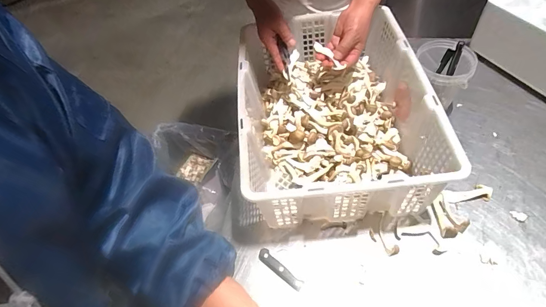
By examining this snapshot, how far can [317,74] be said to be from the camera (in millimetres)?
812

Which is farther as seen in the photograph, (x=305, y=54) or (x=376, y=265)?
(x=305, y=54)

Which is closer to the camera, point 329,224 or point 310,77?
point 329,224

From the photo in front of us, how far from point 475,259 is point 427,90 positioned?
0.309 m

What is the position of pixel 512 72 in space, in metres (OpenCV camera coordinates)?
(0.606, -0.206, 0.828)

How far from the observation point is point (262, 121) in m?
0.778

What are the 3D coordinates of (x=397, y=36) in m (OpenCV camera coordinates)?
(0.272, -0.258, 0.714)

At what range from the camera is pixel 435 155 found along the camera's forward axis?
593mm

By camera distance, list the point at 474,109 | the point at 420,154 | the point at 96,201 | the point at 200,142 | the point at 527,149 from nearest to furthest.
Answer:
the point at 96,201
the point at 420,154
the point at 527,149
the point at 474,109
the point at 200,142

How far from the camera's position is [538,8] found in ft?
2.615

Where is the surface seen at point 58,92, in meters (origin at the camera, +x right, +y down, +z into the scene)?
(-0.179, -0.051, 0.272)

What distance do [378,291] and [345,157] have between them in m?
0.250

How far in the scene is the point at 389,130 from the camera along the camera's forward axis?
73.3 centimetres

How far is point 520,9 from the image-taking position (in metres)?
0.808

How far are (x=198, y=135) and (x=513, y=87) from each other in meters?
0.920

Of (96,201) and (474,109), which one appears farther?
(474,109)

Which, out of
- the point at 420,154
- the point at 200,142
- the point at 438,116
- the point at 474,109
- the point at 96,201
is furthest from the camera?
the point at 200,142

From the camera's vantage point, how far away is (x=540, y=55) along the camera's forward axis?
30.54 inches

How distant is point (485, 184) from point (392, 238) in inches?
8.96

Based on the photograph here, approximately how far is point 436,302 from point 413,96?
0.413 m

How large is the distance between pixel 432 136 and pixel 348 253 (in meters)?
0.259

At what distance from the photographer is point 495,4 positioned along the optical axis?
832 millimetres

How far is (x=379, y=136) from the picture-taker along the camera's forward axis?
73.7 centimetres
